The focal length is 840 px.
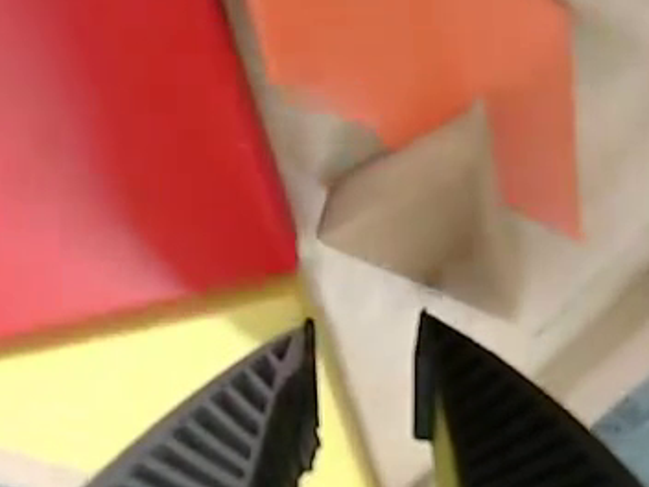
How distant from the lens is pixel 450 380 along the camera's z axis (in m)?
0.108

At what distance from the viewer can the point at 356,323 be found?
131 mm

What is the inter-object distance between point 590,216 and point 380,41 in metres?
0.046

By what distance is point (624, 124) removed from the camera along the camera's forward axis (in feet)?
0.359

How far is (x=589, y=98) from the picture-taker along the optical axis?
10.6cm

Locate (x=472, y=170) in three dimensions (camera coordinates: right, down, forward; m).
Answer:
(0.019, -0.009, 0.105)

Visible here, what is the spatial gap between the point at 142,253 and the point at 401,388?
0.169 feet

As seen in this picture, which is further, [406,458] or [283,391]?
[406,458]

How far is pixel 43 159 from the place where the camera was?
0.106 metres

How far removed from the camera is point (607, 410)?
0.501ft

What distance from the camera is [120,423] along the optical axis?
0.140 meters

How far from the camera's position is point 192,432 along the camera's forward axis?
0.334 feet

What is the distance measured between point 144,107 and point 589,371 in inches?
3.34

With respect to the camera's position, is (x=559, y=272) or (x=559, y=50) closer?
(x=559, y=50)

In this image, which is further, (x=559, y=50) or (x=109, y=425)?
(x=109, y=425)

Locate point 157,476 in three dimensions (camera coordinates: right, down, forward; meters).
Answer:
(-0.018, 0.026, 0.095)
